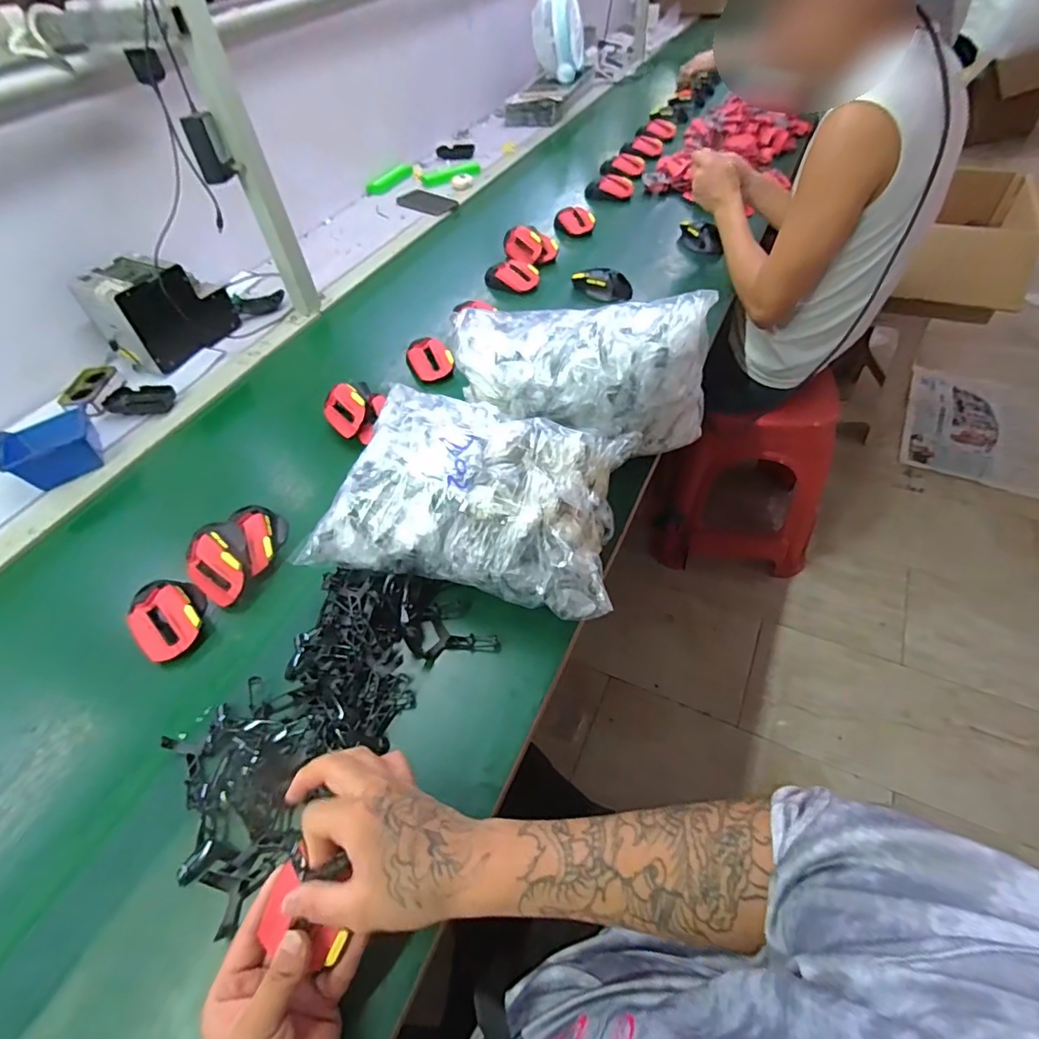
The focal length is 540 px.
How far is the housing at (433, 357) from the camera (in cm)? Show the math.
Opposite edges: (406, 360), (454, 360)
Real size: about 8.1 cm
Size in pixels = 454 - 406 = 48 px
Distance from the camera = focal length * real size / size in pixels = 540 * 8.1 / 48 = 91.1 cm
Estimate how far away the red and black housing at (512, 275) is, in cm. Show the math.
Opposite edges: (487, 271), (539, 282)
Real size: about 10.6 cm
Size in pixels = sqrt((539 - 487)^2 + (282 - 271)^2) = 53 px
Distance from the camera = focal length * real size / size in pixels = 540 * 10.6 / 53 = 108.0 cm
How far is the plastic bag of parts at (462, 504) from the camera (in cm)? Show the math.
Opposite edges: (303, 545), (611, 610)
Real size: about 34.8 cm
Size in pixels = sqrt((611 - 303)^2 + (610 - 545)^2) = 315 px
Distance from the camera = focal length * real size / size in pixels = 540 * 34.8 / 315 = 59.7 cm
